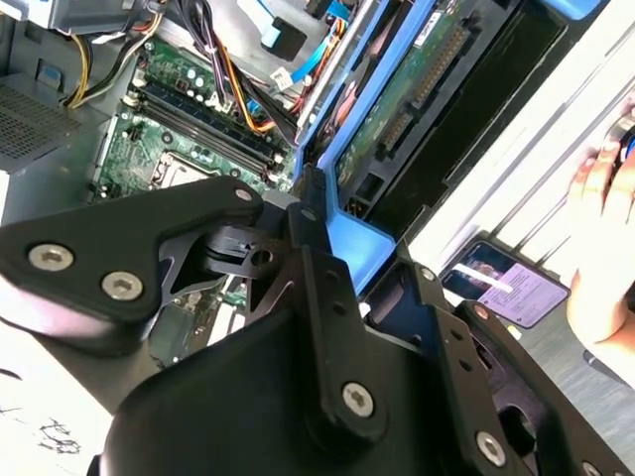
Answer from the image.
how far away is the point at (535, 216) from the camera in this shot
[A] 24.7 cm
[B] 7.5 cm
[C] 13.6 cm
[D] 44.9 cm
D
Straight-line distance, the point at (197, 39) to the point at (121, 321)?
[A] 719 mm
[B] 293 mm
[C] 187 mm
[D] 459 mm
B
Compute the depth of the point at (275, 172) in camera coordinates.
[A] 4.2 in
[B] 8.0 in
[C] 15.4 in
C
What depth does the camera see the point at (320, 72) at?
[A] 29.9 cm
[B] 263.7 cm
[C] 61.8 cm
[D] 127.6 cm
A
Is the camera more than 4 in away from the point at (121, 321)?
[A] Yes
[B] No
B
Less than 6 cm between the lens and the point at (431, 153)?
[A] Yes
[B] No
B
